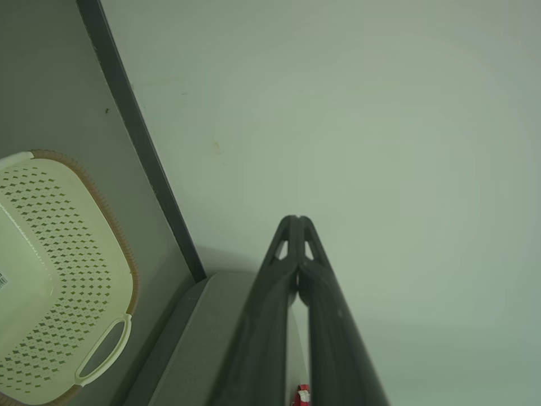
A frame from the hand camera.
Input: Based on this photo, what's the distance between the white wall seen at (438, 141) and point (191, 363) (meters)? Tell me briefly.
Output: The distance of the white wall seen at (438, 141) from point (191, 363) is about 0.706 meters.
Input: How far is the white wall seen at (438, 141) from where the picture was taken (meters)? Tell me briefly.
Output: The distance between the lens and the white wall seen at (438, 141) is 0.550 meters.
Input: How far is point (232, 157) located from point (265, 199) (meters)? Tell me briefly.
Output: The estimated distance from point (265, 199) to point (232, 157) is 0.131 meters.
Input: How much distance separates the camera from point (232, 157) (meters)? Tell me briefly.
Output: Looking through the camera, point (232, 157) is about 0.649 meters away.
